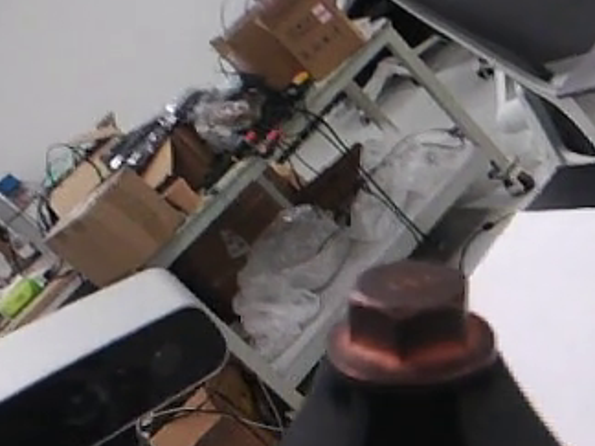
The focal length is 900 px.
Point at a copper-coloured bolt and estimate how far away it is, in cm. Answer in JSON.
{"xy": [410, 333], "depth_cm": 10.2}
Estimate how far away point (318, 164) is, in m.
3.698
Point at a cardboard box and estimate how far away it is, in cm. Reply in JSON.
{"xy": [116, 232], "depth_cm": 257.1}
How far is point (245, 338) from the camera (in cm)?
292.3
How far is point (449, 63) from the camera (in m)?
4.694
